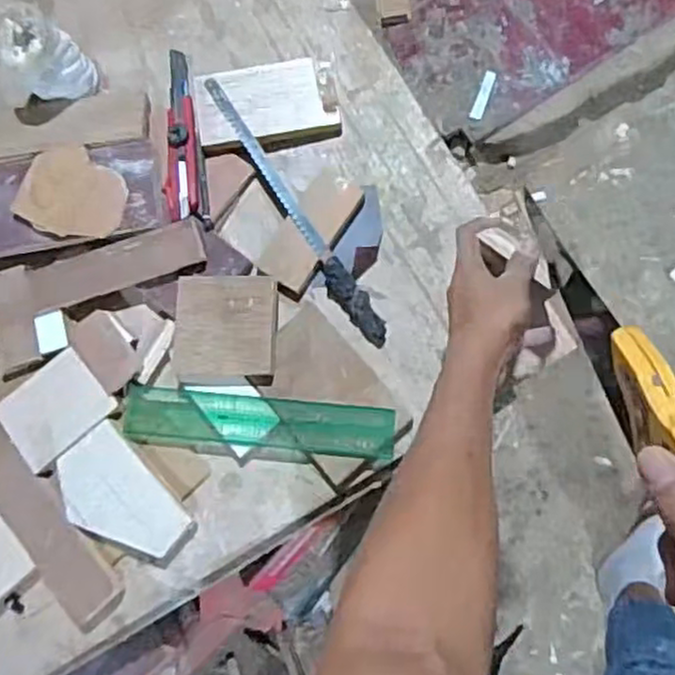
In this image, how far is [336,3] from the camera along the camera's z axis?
72.6cm

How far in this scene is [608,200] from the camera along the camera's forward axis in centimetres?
133.6

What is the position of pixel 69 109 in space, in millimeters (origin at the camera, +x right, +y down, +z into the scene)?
(-280, -243, 732)

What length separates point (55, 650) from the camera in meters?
0.703

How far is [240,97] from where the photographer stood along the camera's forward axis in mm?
704

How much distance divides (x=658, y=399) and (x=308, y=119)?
46.3cm

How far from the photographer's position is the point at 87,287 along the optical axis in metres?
0.702

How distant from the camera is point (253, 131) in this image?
69.8 cm

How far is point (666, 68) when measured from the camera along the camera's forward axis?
1298mm

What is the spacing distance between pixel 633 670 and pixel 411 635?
1.886ft

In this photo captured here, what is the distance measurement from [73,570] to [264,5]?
23.43 inches

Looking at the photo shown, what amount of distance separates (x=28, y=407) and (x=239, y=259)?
0.242 metres

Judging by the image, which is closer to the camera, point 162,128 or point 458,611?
point 458,611

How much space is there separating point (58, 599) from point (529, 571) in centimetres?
89.6

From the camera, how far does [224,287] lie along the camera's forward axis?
684mm

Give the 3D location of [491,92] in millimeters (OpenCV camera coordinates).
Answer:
(291, -466, 1271)

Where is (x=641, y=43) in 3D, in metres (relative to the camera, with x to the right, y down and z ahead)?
(0.574, -0.557, 1.249)

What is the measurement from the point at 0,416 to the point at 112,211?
0.224 m

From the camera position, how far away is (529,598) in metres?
1.326
